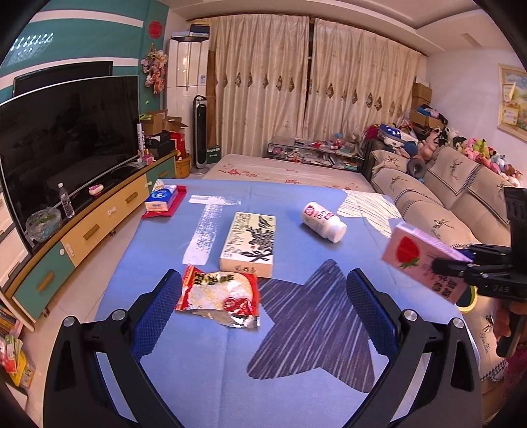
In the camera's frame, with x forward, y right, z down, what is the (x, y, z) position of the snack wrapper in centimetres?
22.7, -5.1, 9.8
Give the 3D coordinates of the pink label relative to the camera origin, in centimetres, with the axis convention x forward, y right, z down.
34.6, 10.8, 0.8
